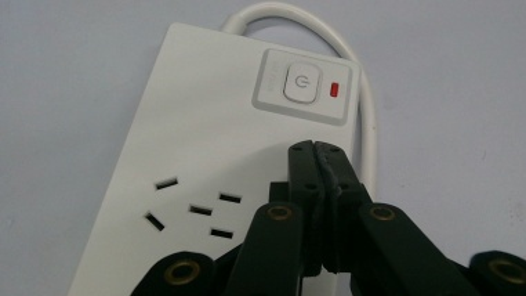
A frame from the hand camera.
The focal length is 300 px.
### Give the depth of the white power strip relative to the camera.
Maybe 12.0 cm.

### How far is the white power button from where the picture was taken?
Maybe 12.3 cm.

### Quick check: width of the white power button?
roughly 1.3 cm

